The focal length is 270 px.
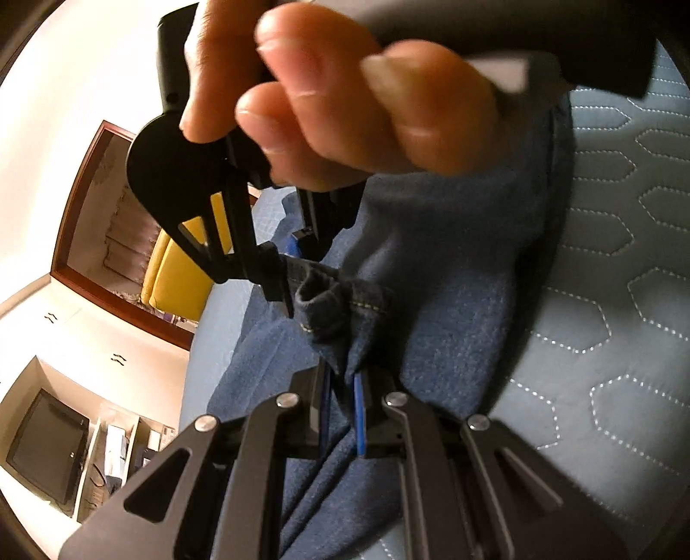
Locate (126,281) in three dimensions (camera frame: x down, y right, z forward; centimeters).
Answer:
(-3.6, -308.0, 279.6)

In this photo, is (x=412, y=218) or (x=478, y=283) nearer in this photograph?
(x=478, y=283)

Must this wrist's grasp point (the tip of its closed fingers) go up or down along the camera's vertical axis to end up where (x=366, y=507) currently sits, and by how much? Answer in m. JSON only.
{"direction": "down", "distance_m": 0.058}

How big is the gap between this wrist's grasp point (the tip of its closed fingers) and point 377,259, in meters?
0.055

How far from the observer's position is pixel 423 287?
0.114 meters

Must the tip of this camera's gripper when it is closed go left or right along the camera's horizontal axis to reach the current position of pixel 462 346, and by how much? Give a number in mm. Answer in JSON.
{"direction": "right", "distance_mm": 43}

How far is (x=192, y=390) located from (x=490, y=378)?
874 mm

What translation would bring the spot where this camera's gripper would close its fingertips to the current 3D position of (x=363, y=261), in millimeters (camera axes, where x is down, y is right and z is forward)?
(-48, 11, 31)

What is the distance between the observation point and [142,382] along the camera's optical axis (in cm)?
156.2

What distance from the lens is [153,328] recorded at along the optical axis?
2.082 m

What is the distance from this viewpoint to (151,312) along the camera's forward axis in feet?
7.203

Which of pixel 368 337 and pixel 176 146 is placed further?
pixel 368 337

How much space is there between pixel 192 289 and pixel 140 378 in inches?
40.92

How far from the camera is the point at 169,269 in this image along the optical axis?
1.329 meters

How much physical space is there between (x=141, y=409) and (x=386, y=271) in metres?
2.148

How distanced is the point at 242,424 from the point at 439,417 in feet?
0.220

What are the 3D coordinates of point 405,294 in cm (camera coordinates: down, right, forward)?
(0.5, 2.7, 11.9)

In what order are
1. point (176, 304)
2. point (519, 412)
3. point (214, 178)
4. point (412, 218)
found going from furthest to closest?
point (176, 304) → point (412, 218) → point (214, 178) → point (519, 412)

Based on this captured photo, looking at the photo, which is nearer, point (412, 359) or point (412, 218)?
point (412, 359)

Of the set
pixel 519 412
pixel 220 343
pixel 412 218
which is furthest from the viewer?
pixel 220 343

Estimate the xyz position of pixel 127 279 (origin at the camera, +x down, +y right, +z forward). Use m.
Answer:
(-0.060, -3.035, 2.793)

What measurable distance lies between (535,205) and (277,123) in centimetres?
9.8

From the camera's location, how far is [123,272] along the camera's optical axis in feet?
9.010

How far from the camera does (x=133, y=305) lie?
206.9cm

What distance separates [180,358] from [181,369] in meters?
0.152

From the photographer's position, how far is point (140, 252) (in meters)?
2.831

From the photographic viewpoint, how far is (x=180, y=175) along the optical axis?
0.079m
